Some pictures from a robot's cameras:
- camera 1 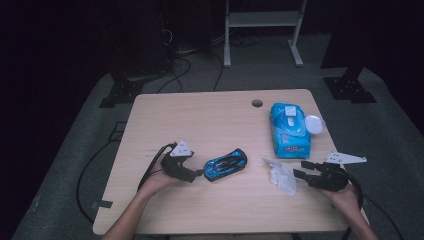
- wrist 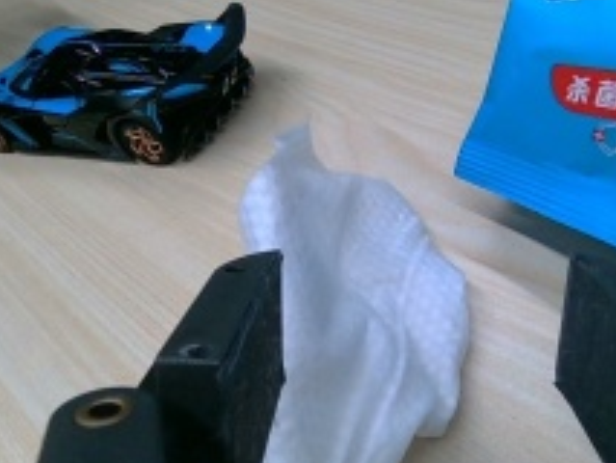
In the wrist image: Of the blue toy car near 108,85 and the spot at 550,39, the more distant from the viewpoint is the blue toy car near 108,85.
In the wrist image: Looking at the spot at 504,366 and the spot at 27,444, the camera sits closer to the spot at 504,366.
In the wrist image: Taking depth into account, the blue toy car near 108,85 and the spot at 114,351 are 12 cm apart.
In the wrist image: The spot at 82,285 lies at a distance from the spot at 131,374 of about 5 cm.
